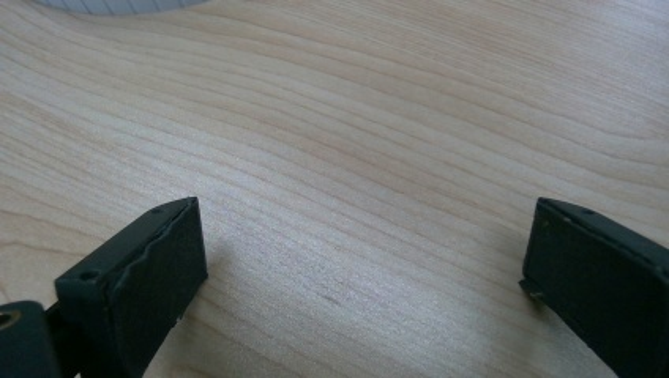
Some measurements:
**Question:** Which of the spot at pixel (530, 44) or the spot at pixel (590, 148) is the shorter distance from the camera?
**Answer:** The spot at pixel (590, 148) is nearer.

**Question:** Which one is deeper in the image, the spot at pixel (587, 311) or the spot at pixel (433, 163)?
**Answer:** Farther: the spot at pixel (433, 163)

**Question:** Tell me the distance from the viewpoint to the spot at pixel (18, 292).
**Answer:** The camera is 9.3 centimeters from the spot at pixel (18, 292).

**Question:** How far is it from the spot at pixel (38, 252) over to the spot at pixel (530, 44)?
**Answer:** Estimated: 18.5 centimeters.

**Question:** I'm checking: the spot at pixel (38, 252) further than 4 centimeters from the camera?
**Answer:** yes

**Question:** Estimate how far the spot at pixel (174, 16) lies from the spot at pixel (433, 163) in the physical scene.
**Answer:** My estimate is 12.5 centimeters.

**Question:** Where along the depth axis is the spot at pixel (174, 16), counting from the camera?
**Answer:** The depth is 14.6 centimeters.

